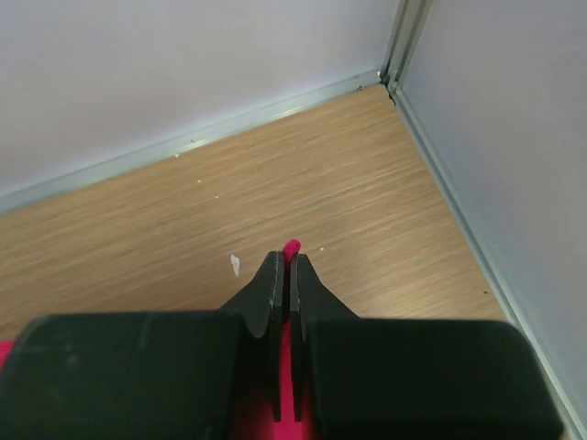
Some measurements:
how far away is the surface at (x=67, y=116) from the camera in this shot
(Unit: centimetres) About 44.0 cm.
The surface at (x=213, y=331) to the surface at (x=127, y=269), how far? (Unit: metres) That's roughly 0.502 m.
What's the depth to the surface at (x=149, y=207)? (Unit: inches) The depth is 20.0 in.
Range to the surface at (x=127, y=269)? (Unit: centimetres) About 48.3 cm.
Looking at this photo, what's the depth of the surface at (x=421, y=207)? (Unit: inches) Roughly 19.4 in.
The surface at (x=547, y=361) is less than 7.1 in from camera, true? no
